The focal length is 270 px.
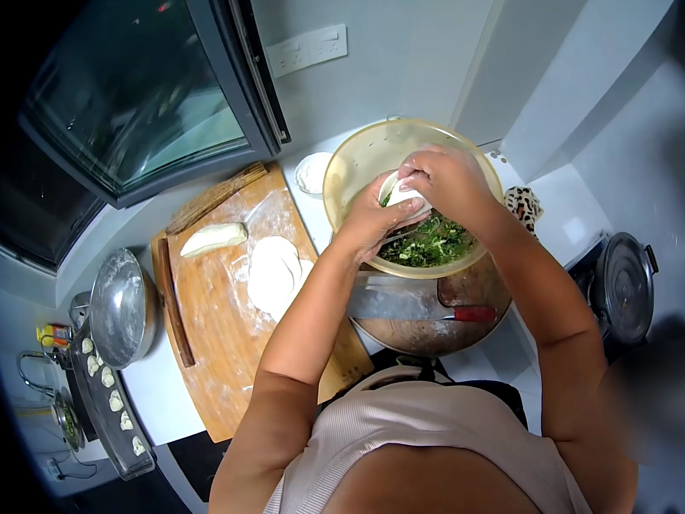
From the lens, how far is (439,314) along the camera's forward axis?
49.3 cm

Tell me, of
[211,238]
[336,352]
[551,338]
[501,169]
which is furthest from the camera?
[501,169]

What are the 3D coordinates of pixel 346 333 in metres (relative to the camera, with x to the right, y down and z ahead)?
(0.007, 0.169, 0.568)

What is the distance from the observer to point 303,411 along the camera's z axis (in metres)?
0.28

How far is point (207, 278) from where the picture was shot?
0.65 m

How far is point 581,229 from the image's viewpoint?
5.105 feet

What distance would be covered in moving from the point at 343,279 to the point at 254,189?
509 millimetres

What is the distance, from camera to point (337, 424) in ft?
0.75

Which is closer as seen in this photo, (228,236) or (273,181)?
(228,236)

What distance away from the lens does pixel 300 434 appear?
0.774 feet

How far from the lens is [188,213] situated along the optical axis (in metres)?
0.66

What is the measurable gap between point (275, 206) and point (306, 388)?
1.622 feet

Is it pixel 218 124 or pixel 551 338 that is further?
pixel 218 124

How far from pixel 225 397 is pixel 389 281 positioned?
0.50 m

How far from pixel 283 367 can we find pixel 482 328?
399 millimetres

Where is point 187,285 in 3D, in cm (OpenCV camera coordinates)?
(-43.9, 7.3, 64.4)

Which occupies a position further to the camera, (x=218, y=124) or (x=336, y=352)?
(x=218, y=124)

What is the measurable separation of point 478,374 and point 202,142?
5.302 ft

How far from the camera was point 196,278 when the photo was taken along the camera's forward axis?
25.54 inches

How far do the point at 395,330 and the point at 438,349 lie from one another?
0.09 metres

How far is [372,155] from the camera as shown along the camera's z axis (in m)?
0.68

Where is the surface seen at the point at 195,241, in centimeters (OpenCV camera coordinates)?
(-39.6, -4.5, 62.7)

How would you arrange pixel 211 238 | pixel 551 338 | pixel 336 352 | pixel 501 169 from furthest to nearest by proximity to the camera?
1. pixel 501 169
2. pixel 211 238
3. pixel 336 352
4. pixel 551 338
